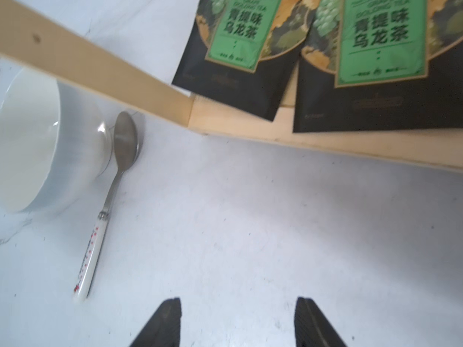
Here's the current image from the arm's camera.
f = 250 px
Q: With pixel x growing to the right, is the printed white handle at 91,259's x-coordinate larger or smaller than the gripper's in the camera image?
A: smaller
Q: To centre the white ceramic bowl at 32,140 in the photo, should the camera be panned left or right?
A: left
